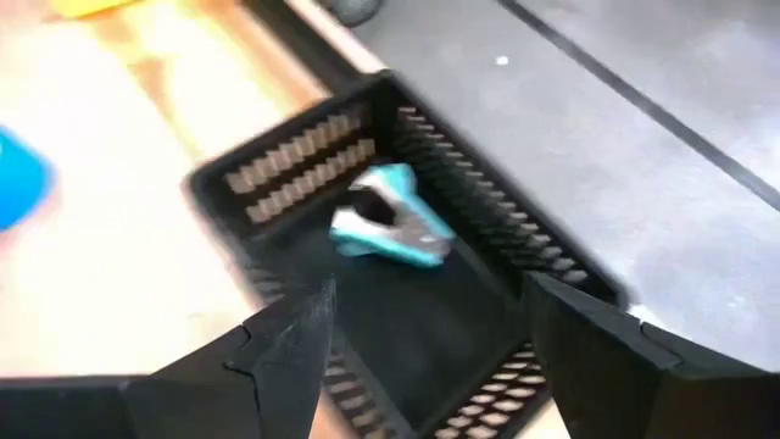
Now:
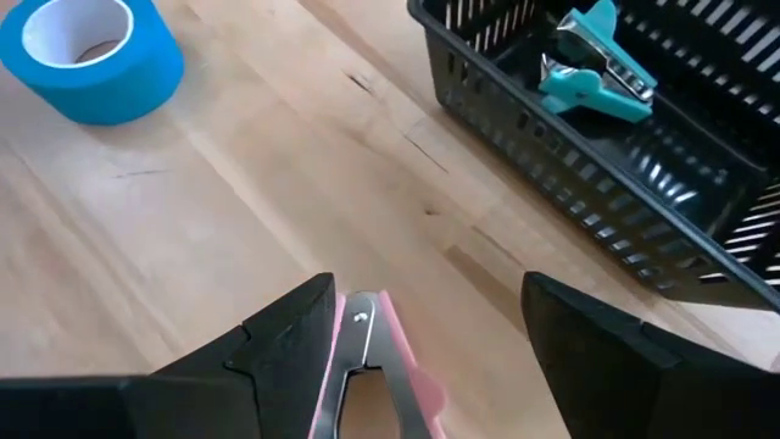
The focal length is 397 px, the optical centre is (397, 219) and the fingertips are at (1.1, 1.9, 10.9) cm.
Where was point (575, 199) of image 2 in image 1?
[349, 351]
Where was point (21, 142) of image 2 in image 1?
out of view
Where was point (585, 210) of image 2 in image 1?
[348, 371]
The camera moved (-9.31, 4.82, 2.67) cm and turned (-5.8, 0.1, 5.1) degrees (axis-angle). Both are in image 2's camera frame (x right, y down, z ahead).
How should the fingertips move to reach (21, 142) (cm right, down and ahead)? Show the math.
Same point in image 1: out of view, so can't triangulate
Estimated depth ~ 16.7 cm
Right of the camera ~ -16.1 cm
Down from the camera ~ -3.3 cm
Offset = (right, down, depth) - fingertips = (-16.1, -3.3, 16.7) - (1.1, 1.9, 10.9) = (-17.2, -5.2, 5.8) cm
Between the fingers? no
